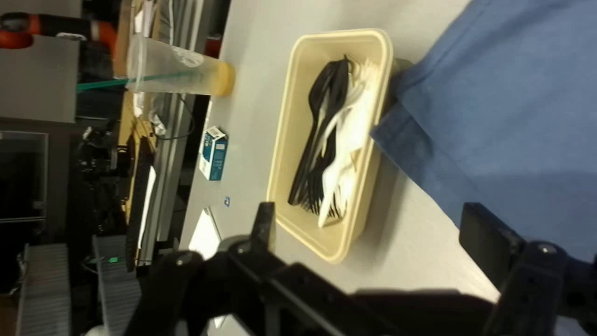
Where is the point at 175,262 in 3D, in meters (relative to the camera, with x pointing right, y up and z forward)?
(-0.038, -0.029, 0.105)

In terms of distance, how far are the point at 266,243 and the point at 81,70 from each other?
2.797 meters

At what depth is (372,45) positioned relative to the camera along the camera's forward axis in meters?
0.319

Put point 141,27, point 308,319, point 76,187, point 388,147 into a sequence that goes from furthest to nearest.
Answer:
point 76,187, point 141,27, point 388,147, point 308,319

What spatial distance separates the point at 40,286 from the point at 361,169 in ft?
8.902

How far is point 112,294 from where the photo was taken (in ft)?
6.495

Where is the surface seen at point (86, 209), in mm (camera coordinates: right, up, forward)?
(-1752, -338, 2817)

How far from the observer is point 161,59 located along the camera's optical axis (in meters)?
0.578

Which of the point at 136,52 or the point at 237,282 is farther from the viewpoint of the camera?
the point at 136,52

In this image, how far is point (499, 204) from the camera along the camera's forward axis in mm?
250

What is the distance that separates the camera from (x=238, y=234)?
64.4 cm

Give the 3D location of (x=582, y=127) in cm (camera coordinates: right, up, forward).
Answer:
(17.7, 2.6, 21.5)

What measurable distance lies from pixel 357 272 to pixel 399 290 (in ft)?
0.199

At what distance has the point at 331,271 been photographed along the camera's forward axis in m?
0.418

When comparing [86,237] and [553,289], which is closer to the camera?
[553,289]

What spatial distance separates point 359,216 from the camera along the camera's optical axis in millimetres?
356

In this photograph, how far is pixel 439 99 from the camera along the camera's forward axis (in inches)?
11.90

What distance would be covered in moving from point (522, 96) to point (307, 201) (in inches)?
10.04

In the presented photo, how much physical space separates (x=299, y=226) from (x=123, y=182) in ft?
3.712

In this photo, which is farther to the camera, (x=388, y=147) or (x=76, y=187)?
(x=76, y=187)

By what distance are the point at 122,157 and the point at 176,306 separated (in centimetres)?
135.6

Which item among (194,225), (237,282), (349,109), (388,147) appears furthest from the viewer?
(194,225)

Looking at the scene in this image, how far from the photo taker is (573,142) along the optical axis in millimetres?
217
